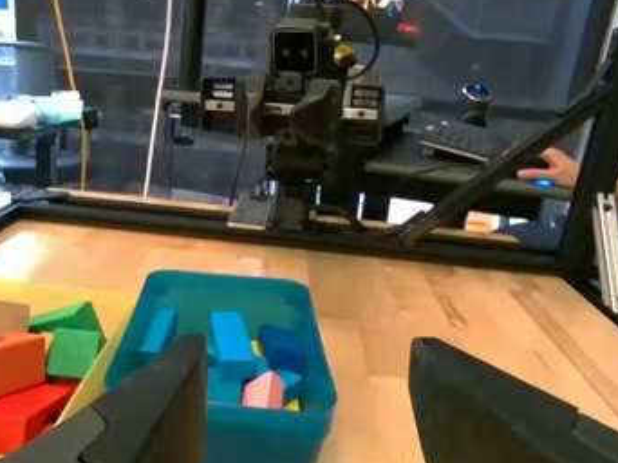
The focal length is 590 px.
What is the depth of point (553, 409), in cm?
7.4
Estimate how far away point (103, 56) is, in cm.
295.2
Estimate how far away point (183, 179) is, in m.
3.262
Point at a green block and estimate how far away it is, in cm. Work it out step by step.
Pixel: (74, 349)
Endpoints: (71, 376), (77, 329)
Apparent span = √((77 - 71)² + (376 - 329)²) = 47 px
Physical span ≈ 2.9 cm
Distance = focal length · physical span / apparent span = 590 · 2.9 / 47 = 36.4 cm
